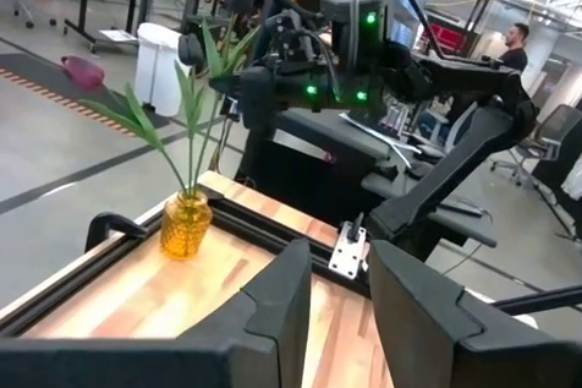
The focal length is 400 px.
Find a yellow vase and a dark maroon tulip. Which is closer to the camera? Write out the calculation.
Yellow vase: at (186, 220), depth ≈ 59.1 cm
Dark maroon tulip: at (83, 72), depth ≈ 46.7 cm
Compare the depths: 46.7 < 59.1
Closer: dark maroon tulip
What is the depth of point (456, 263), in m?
2.71
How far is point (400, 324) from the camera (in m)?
0.08
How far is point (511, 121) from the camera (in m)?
0.59
